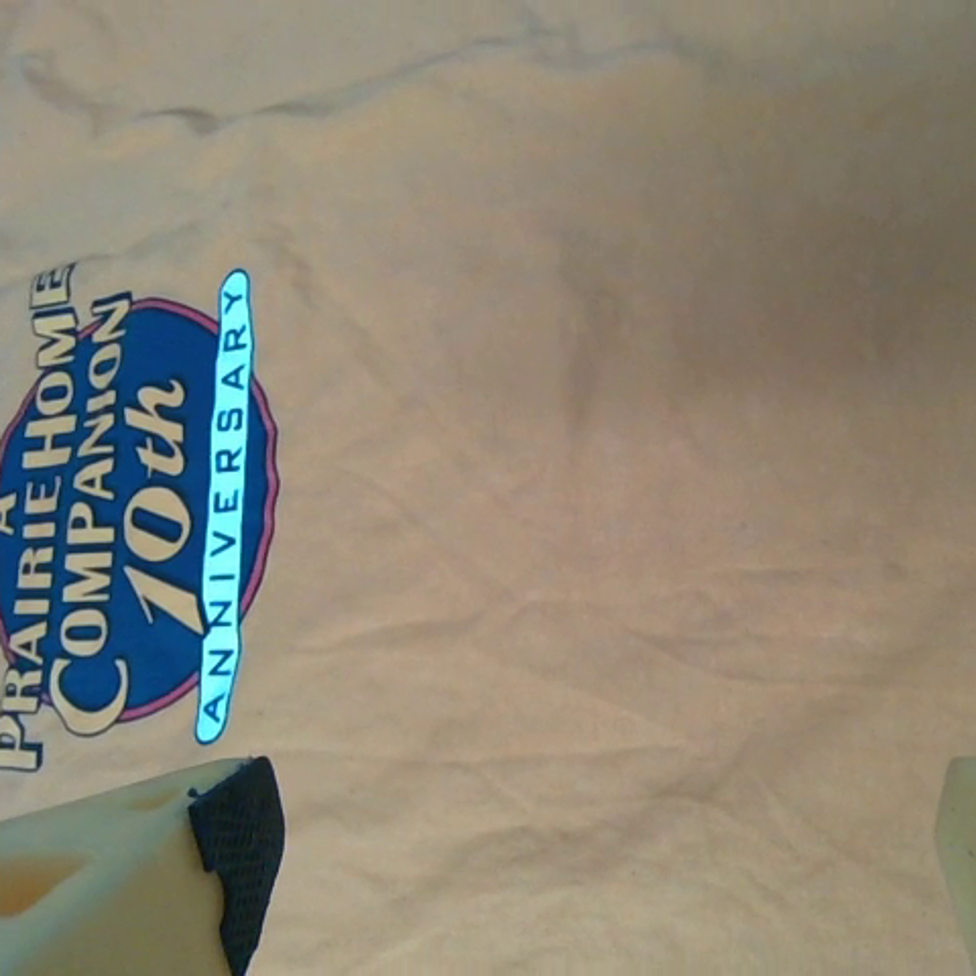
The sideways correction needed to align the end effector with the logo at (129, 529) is eighteen centimetres left.
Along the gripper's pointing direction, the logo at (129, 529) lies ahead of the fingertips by twenty centimetres.
